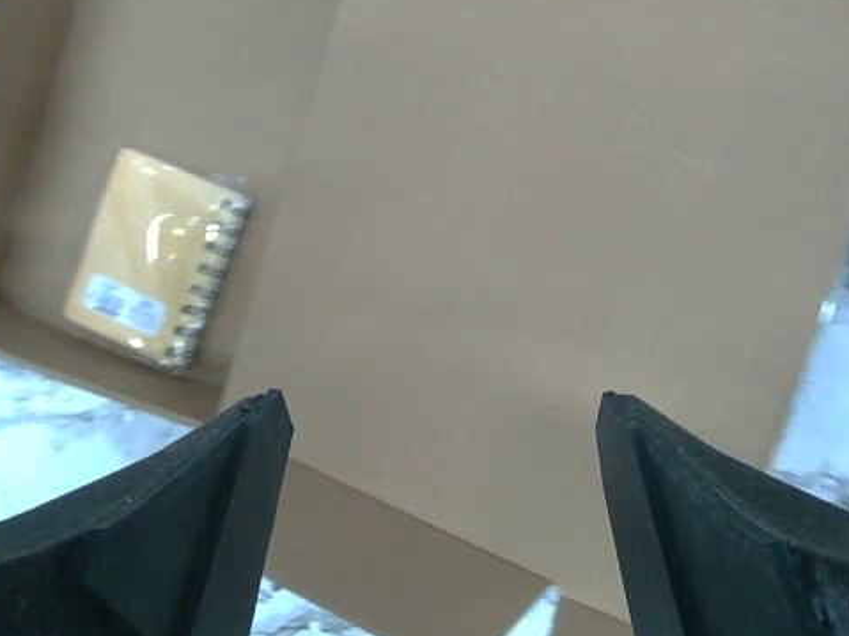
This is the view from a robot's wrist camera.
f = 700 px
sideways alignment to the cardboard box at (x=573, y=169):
right 52 mm
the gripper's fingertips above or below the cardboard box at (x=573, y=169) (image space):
below
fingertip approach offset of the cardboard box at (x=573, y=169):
158 mm
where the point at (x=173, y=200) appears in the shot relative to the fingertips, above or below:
above
